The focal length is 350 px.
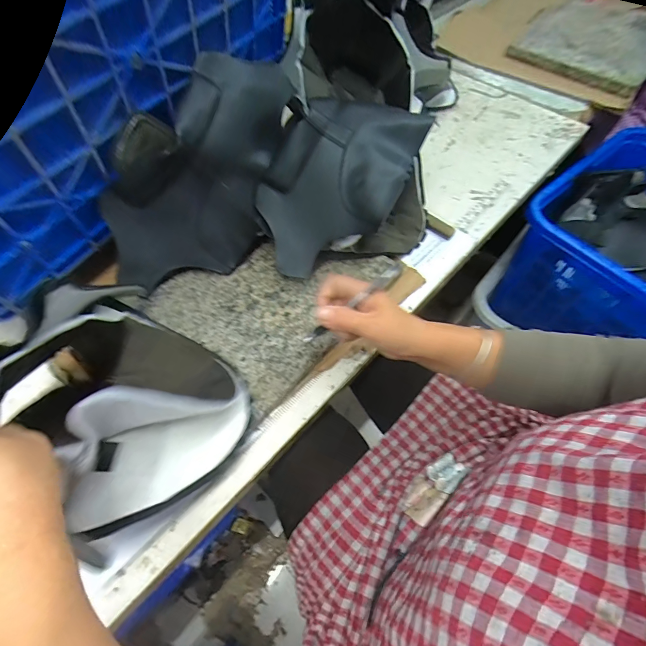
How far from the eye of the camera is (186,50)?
432mm

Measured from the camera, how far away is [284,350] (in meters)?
0.446

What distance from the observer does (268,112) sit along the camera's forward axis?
0.469m

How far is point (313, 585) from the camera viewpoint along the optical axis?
0.421 meters

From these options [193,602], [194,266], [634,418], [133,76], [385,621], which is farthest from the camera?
[193,602]

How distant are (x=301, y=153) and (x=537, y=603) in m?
0.471

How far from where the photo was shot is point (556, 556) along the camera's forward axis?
0.193m

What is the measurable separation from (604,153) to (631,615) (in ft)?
3.410

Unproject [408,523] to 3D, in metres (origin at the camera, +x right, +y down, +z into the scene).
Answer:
(0.096, 0.227, 0.393)

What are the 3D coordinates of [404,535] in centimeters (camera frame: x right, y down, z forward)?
(9.0, 23.7, 38.6)

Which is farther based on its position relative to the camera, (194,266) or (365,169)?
(194,266)

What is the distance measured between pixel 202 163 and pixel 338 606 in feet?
1.814

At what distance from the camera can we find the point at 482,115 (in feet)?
2.476

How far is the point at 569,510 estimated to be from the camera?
205 millimetres

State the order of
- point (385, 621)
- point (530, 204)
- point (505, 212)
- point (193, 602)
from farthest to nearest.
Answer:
1. point (193, 602)
2. point (530, 204)
3. point (505, 212)
4. point (385, 621)

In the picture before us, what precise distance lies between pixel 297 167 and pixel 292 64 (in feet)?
0.709

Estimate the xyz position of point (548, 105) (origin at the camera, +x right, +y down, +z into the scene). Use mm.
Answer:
(506, -488, 780)

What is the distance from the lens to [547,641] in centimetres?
15.8

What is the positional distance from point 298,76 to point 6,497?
61.0cm

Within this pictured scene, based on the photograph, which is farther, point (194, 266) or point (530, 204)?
point (530, 204)

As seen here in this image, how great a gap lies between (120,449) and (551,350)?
0.462 metres

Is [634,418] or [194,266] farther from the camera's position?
[194,266]

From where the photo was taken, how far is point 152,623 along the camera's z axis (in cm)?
88.7
